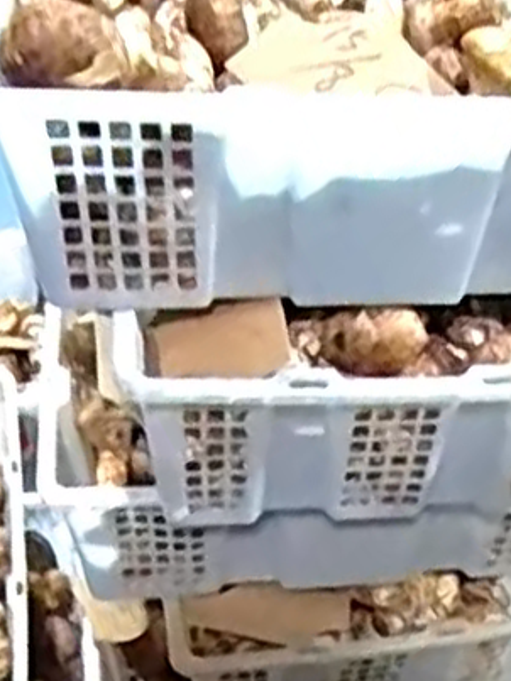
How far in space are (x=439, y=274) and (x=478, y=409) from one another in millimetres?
89

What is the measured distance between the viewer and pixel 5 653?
1101mm

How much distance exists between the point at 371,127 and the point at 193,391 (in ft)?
0.601

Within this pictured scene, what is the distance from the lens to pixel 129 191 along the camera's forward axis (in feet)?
2.124

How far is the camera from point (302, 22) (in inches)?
26.43

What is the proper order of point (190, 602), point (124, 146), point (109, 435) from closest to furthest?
point (124, 146) → point (109, 435) → point (190, 602)

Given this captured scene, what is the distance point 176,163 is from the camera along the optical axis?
636 millimetres

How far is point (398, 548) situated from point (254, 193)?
1.219 feet

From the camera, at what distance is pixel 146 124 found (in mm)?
604

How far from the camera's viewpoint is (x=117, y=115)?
597 mm

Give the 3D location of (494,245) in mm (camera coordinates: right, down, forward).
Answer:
(145, -58, 689)

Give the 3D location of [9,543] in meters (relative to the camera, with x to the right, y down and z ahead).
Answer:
(-0.246, 0.205, 1.160)

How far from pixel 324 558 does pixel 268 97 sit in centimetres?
43.3

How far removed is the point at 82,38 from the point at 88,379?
36.6 cm

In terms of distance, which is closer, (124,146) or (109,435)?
(124,146)

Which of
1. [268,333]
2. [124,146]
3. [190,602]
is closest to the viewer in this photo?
[124,146]

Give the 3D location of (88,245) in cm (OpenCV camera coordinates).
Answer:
(-9.6, -5.4, 67.7)

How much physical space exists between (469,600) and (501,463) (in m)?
0.298

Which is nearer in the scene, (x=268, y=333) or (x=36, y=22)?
(x=36, y=22)

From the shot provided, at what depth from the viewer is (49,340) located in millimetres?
925

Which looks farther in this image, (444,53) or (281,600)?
(281,600)

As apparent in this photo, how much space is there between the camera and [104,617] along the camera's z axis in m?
1.099

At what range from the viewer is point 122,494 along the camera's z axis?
0.816 metres
